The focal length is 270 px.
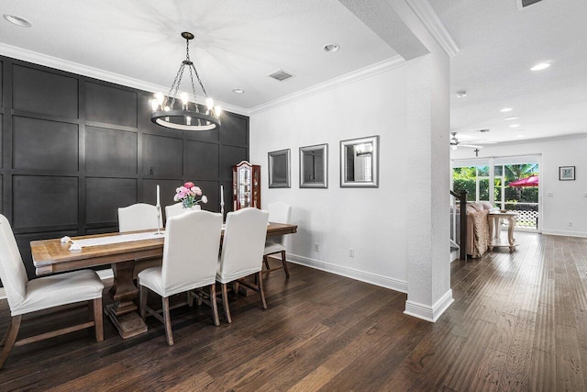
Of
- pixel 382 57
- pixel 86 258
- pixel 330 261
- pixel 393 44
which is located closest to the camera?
pixel 86 258

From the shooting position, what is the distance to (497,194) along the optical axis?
890cm

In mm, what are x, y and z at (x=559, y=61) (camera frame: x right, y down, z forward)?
(3132, -1579, 3180)

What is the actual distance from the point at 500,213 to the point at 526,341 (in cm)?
413

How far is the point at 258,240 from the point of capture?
8.89 feet

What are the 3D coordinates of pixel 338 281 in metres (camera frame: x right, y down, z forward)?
(0.60, 1.14, 3.59)

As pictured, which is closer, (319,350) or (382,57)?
(319,350)

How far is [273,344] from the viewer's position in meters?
2.14

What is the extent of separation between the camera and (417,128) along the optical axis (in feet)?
8.39

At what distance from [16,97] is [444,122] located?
4745mm

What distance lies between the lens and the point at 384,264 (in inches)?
133

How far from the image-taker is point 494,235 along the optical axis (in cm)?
619

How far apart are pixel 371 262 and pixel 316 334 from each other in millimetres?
1501

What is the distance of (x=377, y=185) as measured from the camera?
3.44 metres

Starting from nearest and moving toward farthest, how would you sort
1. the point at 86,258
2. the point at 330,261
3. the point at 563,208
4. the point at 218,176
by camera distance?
the point at 86,258 → the point at 330,261 → the point at 218,176 → the point at 563,208

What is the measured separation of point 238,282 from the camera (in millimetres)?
3217

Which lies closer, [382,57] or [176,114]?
[176,114]

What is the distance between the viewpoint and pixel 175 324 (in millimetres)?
2457

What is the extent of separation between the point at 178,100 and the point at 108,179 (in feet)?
5.35

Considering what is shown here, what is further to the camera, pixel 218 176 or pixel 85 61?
pixel 218 176

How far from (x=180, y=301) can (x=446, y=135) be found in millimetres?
3343

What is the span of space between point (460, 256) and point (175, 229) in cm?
476

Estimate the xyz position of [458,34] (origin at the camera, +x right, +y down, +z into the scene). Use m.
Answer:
(1.60, -1.57, 2.63)
